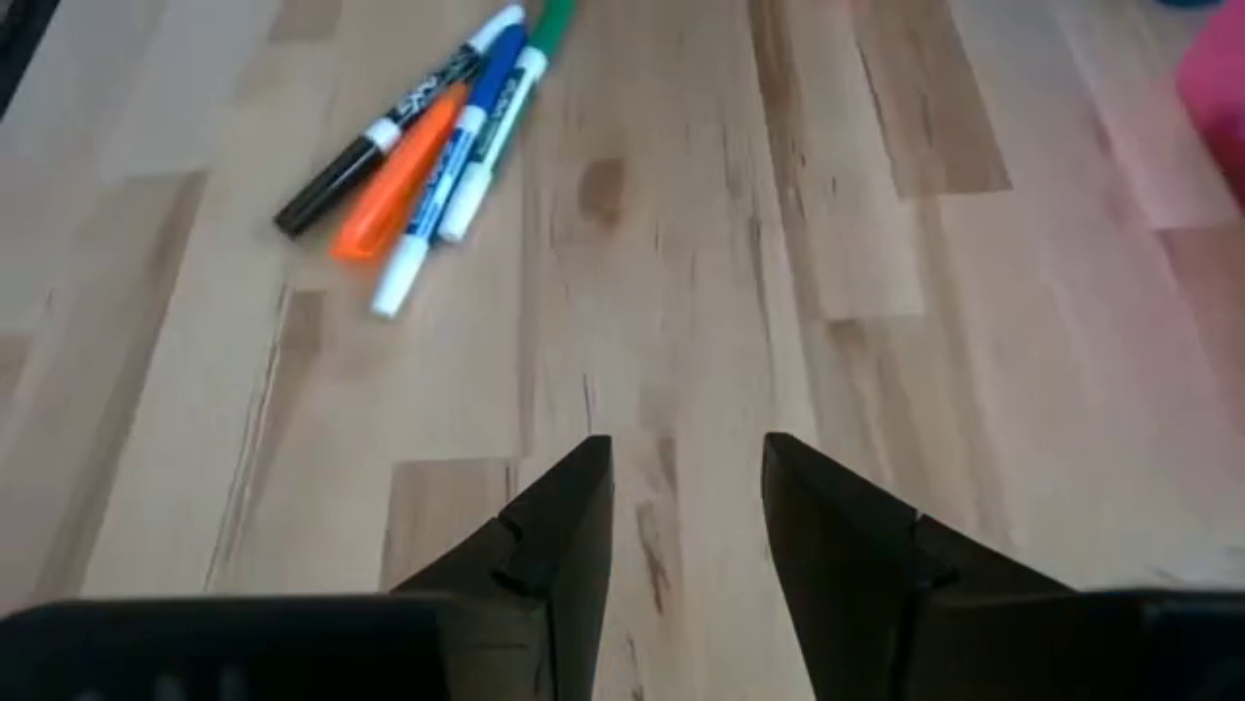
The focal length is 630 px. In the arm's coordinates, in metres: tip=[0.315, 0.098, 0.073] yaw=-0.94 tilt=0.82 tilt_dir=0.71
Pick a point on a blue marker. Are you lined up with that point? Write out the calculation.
Blue marker: pixel (403, 265)
Going straight down, the gripper lands at: (694, 540)
Error right in the image ≈ -0.096 m
Error up in the image ≈ 0.090 m
Image right, in the arm's axes = (cos(yaw), sin(yaw)) = (cos(-0.94), sin(-0.94)) = (0.590, -0.808)
Image up, in the arm's axes = (-sin(yaw), cos(yaw)) = (0.808, 0.590)
Move = error right × image right + error up × image up = -0.096 × (0.590, -0.808) + 0.090 × (0.808, 0.590) = (0.016, 0.131) m
New position = tip + move = (0.315, 0.098) + (0.016, 0.131) = (0.331, 0.229) m
Distance to move = √(0.016² + 0.131²) = 0.132 m
Lined up (within 0.02 m)? 0.132 ≥ 0.02, so no
